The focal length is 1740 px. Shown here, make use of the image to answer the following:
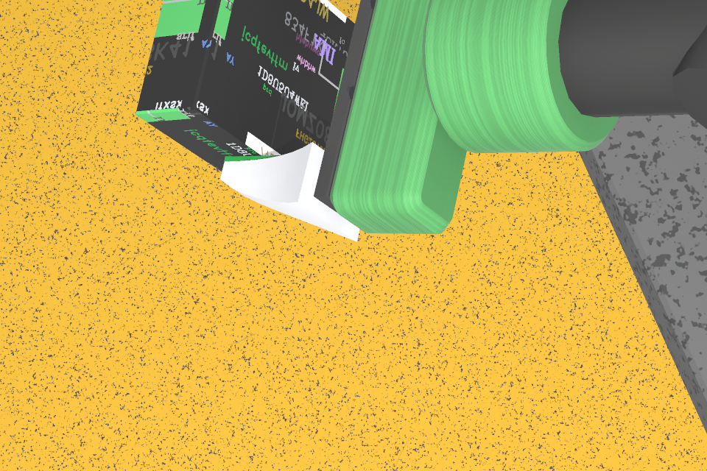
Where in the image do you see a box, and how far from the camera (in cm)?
(245, 75), 60.5 cm

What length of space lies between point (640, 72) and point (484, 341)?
86.9 cm

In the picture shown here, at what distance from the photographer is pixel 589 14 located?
53.2cm

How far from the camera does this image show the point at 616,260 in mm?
1395

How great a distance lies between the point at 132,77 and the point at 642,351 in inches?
18.55

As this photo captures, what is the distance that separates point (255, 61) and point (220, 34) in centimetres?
2.1

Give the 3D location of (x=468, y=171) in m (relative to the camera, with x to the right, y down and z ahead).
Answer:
(0.093, -0.052, 1.415)

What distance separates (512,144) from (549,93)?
29 mm

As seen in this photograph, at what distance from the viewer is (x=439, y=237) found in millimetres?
1402

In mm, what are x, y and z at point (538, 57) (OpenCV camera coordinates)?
(56, -54, 529)

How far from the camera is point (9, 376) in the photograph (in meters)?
1.380

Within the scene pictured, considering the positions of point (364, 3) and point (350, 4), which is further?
point (350, 4)

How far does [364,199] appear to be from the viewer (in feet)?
1.847

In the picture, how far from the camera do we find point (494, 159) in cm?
141.7

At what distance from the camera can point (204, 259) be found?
4.595 ft

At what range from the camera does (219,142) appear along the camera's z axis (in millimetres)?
607

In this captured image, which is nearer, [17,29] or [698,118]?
[698,118]
